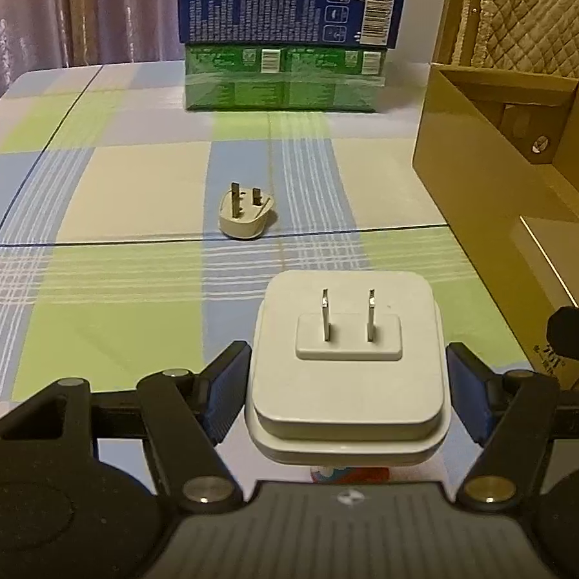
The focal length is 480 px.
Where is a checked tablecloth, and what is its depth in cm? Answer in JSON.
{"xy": [104, 225], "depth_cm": 41.9}
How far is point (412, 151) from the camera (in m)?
0.594
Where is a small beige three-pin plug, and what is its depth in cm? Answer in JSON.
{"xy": [247, 214], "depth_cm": 42.9}
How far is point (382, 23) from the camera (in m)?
0.573
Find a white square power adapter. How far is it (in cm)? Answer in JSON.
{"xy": [347, 374], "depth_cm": 12.8}
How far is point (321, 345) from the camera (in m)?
0.131
